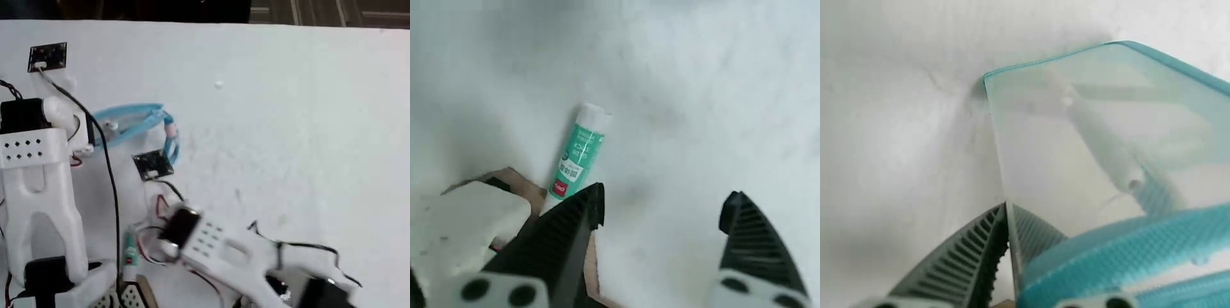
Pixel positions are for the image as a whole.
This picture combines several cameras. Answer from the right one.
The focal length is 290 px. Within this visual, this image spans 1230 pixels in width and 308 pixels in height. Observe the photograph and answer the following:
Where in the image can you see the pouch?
(1076,148)

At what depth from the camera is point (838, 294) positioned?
28.9 cm

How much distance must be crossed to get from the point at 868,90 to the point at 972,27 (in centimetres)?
10.3

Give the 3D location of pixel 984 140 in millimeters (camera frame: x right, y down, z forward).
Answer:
(-36, -13, 254)

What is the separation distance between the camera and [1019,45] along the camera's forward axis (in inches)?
9.34

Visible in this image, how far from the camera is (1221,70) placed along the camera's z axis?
23.8 cm

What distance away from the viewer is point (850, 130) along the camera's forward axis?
25.4cm

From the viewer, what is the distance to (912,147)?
257mm

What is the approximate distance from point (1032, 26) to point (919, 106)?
11.6 centimetres

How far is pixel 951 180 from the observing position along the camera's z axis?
26.2 cm

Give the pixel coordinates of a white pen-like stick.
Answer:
[1101, 144]

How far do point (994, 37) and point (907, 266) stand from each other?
226 millimetres

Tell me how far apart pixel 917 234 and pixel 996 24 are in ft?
0.66

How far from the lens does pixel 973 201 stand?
0.27 metres

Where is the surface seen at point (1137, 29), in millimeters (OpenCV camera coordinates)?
(90, -101, 234)

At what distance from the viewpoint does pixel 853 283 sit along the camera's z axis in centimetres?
28.6
